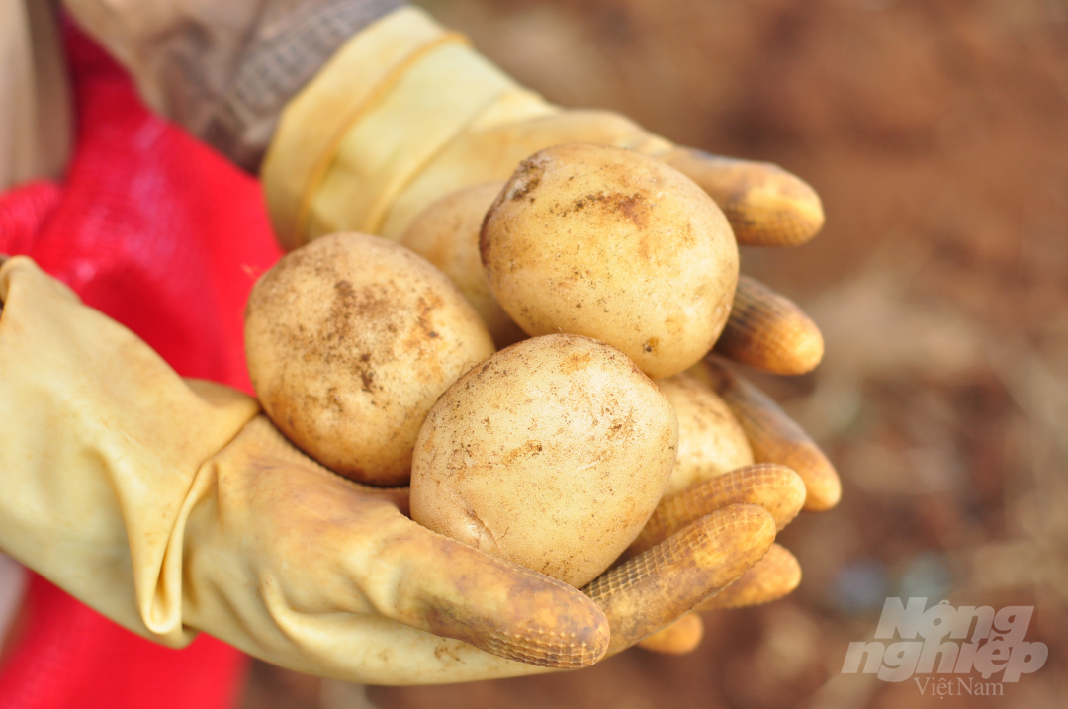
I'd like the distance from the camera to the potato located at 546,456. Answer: 27.8 cm
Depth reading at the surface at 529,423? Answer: 28.0 cm
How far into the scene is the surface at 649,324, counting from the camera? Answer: 30.2 cm
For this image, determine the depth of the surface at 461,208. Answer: 34.8 cm
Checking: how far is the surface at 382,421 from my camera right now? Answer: 30.6 cm
